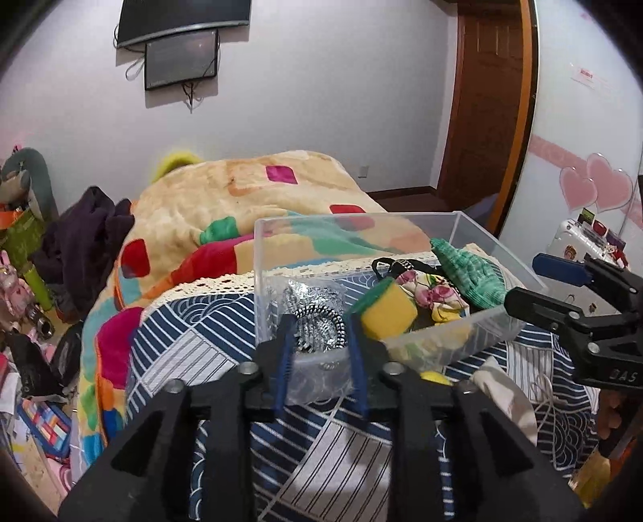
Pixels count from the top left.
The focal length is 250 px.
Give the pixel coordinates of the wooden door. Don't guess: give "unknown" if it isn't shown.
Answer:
[486, 121]
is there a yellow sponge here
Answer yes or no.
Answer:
yes
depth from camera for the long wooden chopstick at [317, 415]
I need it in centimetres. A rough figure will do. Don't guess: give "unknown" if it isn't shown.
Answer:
unknown
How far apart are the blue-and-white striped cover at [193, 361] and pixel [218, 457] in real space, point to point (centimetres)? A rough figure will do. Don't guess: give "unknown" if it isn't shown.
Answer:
16
